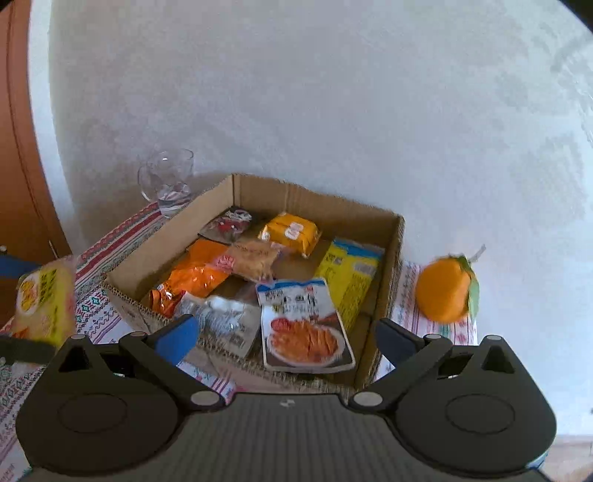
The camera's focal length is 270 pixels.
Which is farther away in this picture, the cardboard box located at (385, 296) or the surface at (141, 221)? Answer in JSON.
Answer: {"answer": "surface at (141, 221)"}
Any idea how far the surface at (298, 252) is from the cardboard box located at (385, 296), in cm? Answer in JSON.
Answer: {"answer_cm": 13.1}
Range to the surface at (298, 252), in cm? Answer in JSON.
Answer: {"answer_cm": 34.3}
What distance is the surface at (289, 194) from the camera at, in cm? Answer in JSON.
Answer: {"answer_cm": 37.8}
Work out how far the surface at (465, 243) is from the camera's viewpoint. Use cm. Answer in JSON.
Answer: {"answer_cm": 33.2}
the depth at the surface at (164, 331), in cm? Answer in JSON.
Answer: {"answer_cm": 10.5}
